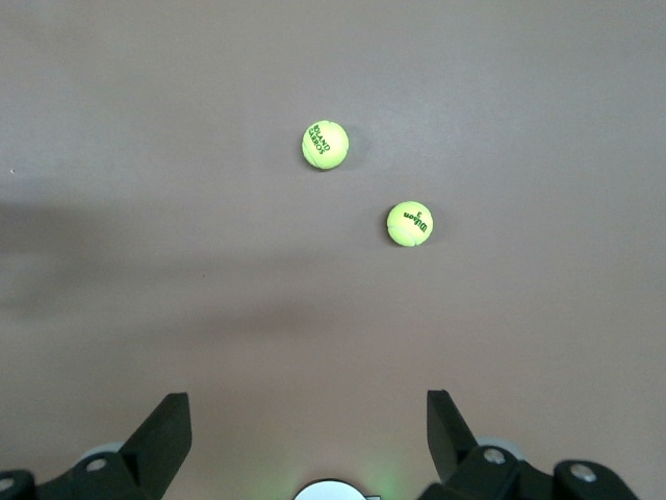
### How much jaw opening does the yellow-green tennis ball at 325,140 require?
0.066 meters

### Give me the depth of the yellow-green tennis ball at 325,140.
0.566 meters

